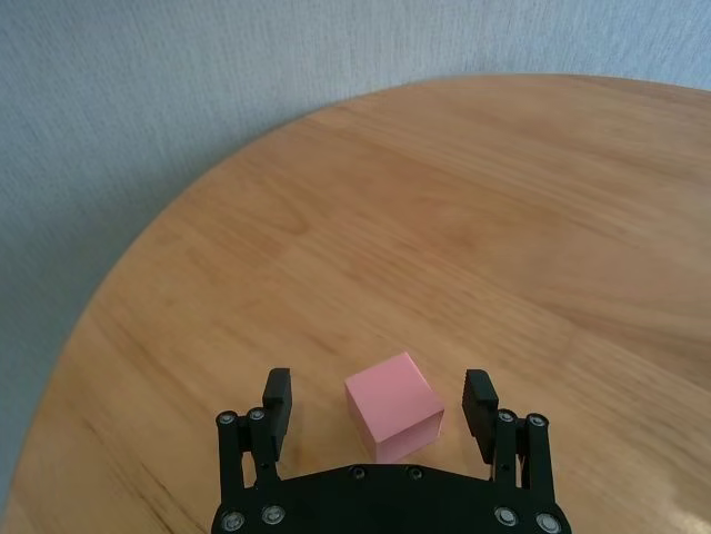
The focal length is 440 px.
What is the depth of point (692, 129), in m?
0.34
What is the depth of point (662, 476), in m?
0.18
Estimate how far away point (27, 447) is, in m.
0.20
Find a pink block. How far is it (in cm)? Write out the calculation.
Position in the image: (396, 408)
Endpoints: (374, 366), (416, 448)
Size in pixels = sqrt((416 - 374)^2 + (448 - 366)^2) = 92 px
Physical size ≈ 3.9 cm
Depth = focal length * physical size / size in pixels = 440 * 3.9 / 92 = 18.7 cm
